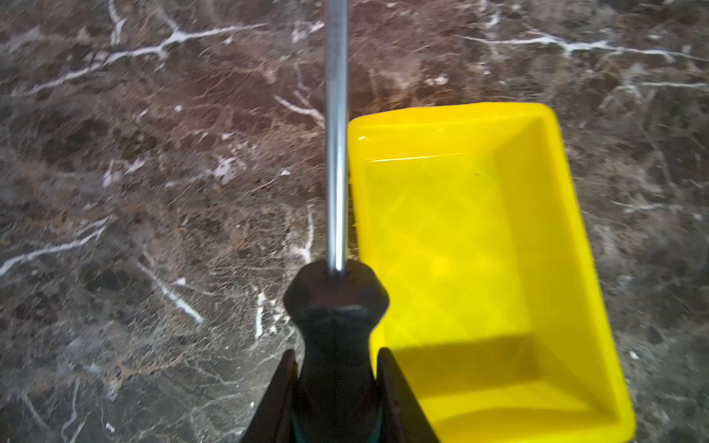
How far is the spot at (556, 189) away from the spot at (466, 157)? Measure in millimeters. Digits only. 92
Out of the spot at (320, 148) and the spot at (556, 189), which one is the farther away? spot at (320, 148)
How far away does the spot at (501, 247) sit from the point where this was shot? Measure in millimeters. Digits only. 290
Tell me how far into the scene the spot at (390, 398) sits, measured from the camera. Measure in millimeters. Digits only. 72
